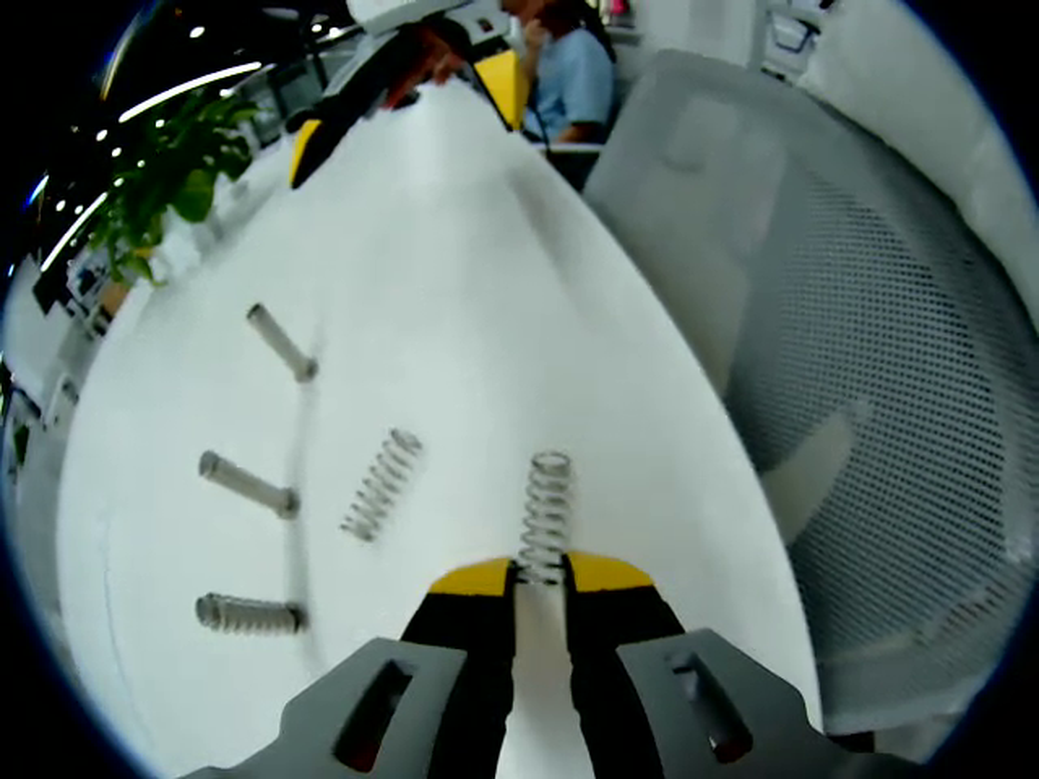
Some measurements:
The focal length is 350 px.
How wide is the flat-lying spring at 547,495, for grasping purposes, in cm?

roughly 1.8 centimeters

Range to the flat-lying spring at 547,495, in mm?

Its depth is about 134 millimeters.

